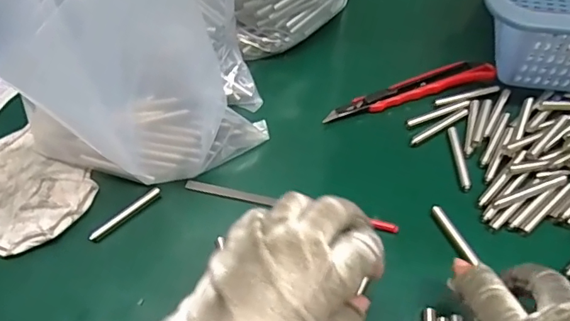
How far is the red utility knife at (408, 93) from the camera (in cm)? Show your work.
Opposite edges: (327, 114), (495, 67)
True size across the line of sight ≈ 14.8 cm
Size in the image = √((495 - 327)² + (114 - 67)²) = 174 px
Focal length ≈ 500 px
Depth = focal length · true size / size in the image = 500 · 14.8 / 174 = 42.5 cm
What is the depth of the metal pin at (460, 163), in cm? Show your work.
Opposite edges: (451, 126), (467, 191)
True size across the line of sight ≈ 5.1 cm
Size in the image = √((467 - 451)² + (191 - 126)²) = 67 px
Depth = focal length · true size / size in the image = 500 · 5.1 / 67 = 38.1 cm
